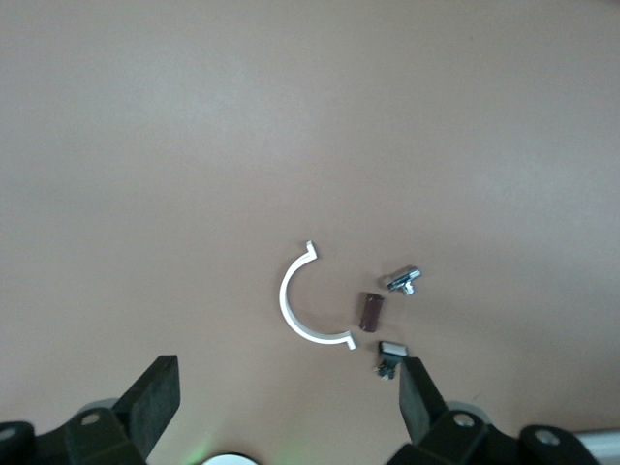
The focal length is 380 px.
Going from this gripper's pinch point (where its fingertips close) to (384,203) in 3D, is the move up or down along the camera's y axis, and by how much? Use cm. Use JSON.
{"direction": "up", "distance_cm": 11.6}

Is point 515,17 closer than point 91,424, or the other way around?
point 91,424

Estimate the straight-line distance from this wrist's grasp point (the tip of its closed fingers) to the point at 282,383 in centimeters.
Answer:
56.3

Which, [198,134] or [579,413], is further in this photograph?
[579,413]

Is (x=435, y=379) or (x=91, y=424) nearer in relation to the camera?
(x=91, y=424)

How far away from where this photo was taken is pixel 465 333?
650mm

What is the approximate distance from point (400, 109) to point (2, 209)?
2.316 ft

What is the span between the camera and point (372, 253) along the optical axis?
63.3cm

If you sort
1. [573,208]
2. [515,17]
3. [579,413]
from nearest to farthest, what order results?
1. [515,17]
2. [573,208]
3. [579,413]

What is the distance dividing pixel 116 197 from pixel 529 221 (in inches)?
27.31

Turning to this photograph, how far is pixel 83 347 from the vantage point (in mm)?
697

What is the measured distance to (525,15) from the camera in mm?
557

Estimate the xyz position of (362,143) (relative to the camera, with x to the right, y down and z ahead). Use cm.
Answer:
(8.0, -14.9, 60.3)

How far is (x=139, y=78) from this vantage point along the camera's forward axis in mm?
604

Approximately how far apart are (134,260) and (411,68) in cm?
56.3

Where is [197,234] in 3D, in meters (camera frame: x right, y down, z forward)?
(-0.199, -0.003, 0.646)

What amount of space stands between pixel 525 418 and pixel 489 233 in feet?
1.147

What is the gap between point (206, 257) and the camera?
652 millimetres

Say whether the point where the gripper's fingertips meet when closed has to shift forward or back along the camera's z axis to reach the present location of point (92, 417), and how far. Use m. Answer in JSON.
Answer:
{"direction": "back", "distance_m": 0.049}

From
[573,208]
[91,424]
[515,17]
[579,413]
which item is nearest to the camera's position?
[91,424]

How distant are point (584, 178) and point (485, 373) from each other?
365mm

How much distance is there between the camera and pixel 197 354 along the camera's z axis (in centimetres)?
68.6

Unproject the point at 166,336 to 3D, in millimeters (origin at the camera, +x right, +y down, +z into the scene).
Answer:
(-269, 183, 684)

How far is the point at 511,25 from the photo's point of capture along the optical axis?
1.838 feet

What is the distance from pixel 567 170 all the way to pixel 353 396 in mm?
526

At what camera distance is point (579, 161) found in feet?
1.934

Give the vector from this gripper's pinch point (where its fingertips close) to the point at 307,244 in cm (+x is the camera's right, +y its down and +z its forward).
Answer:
(0.1, -4.9, 46.0)
